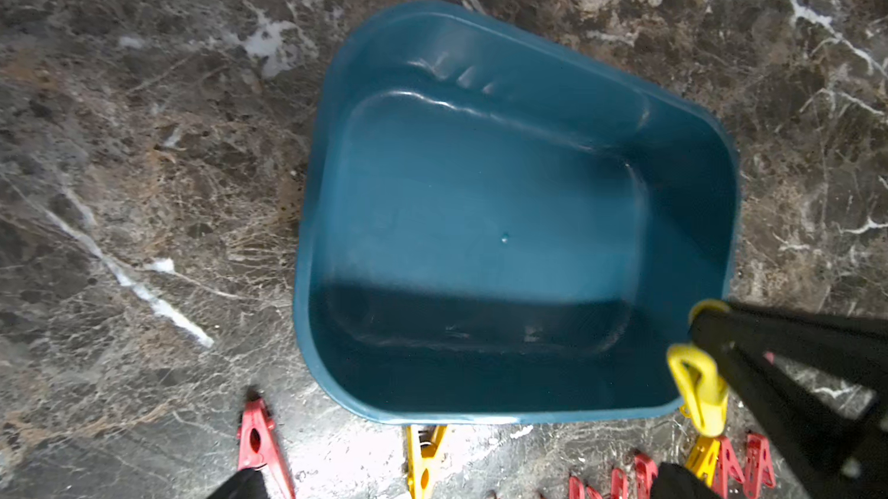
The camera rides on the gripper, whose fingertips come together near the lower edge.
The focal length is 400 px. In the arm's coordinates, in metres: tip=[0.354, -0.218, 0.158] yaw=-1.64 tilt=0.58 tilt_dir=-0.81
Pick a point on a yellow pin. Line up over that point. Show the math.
Yellow pin: pixel (696, 387)
Going straight down, the gripper lands at: (356, 344)
Error right in the image ≈ 0.131 m
Error up in the image ≈ -0.008 m
Image right, in the arm's axes = (cos(yaw), sin(yaw)) = (cos(-1.64), sin(-1.64)) = (-0.069, -0.998)
Image up, in the arm's axes = (-sin(yaw), cos(yaw)) = (0.998, -0.069)
Move = error right × image right + error up × image up = 0.131 × (-0.069, -0.998) + (-0.008) × (0.998, -0.069) = (-0.017, -0.130) m
Goal = tip + move = (0.354, -0.218) + (-0.017, -0.130) = (0.337, -0.348) m
Distance to move = √((-0.017)² + (-0.130)²) = 0.131 m
Already lined up (within 0.02 m)? 0.131 ≥ 0.02, so no
